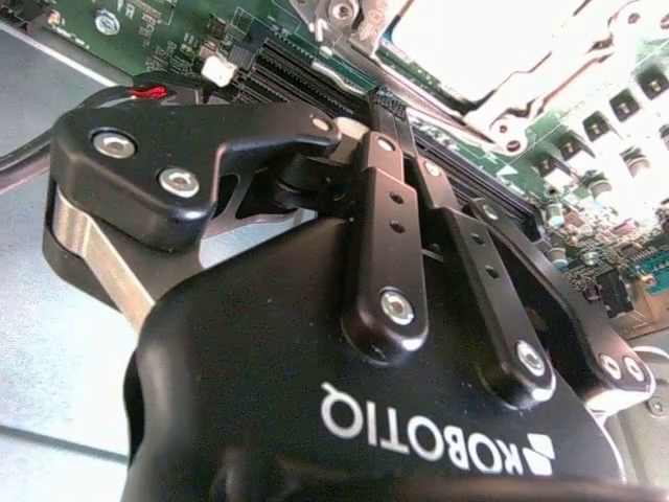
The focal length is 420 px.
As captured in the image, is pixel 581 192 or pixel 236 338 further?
pixel 581 192

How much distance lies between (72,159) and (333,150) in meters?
0.067

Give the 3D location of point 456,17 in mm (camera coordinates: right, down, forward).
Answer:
(33, -61, 110)

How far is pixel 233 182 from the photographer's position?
106 millimetres

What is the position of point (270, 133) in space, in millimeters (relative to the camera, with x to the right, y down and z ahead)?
(-16, -28, 105)

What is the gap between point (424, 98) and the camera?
0.129 metres

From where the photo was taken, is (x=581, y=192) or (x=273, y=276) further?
(x=581, y=192)

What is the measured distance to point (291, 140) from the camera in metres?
0.108

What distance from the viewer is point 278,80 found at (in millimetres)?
128

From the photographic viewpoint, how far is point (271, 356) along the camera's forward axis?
0.210 ft

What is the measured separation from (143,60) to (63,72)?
0.027 meters

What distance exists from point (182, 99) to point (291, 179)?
41 mm

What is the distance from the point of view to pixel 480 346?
8.2 centimetres

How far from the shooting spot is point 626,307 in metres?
0.184

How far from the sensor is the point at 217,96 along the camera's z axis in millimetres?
125

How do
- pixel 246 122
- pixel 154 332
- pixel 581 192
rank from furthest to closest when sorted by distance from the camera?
pixel 581 192
pixel 246 122
pixel 154 332

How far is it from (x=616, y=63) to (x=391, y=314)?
0.109 meters

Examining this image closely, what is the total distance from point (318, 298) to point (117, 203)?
0.132ft

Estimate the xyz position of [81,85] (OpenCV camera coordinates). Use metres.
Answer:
(-0.082, -0.052, 0.133)

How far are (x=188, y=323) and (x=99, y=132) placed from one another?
4.4cm

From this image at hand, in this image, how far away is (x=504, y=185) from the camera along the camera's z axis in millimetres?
154

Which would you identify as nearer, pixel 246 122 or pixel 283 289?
pixel 283 289

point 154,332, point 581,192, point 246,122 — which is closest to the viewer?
point 154,332
